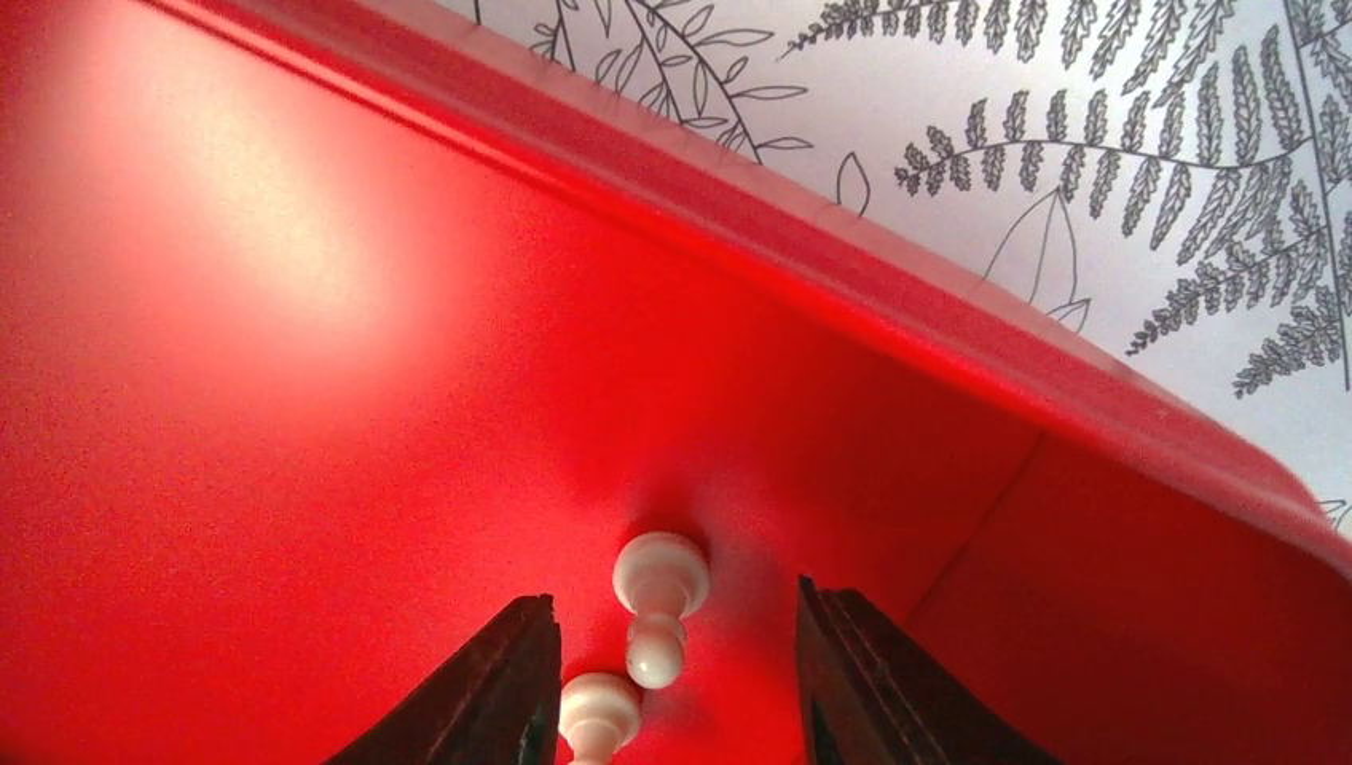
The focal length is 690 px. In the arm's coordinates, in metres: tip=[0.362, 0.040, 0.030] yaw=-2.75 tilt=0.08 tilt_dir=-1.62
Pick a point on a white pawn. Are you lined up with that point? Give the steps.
White pawn: at (659, 582)
Spot straight below the gripper: (691, 576)
Error right in the picture: about -0.005 m
Error up in the picture: about -0.001 m
Picture right, in the arm's axes = (cos(yaw), sin(yaw)) = (cos(-2.75), sin(-2.75)) = (-0.924, -0.382)
Picture up, in the arm's axes = (-sin(yaw), cos(yaw)) = (0.382, -0.924)
Move = error right * picture right + error up * picture up = -0.005 * (-0.924, -0.382) + (-0.001) * (0.382, -0.924) = (0.004, 0.003) m
Target = tip + move = (0.362, 0.040) + (0.004, 0.003) = (0.366, 0.043) m
Distance to move = sqrt(0.004^2 + 0.003^2) = 0.005 m
Lined up (within 0.02 m)? 0.005 < 0.02, so yes
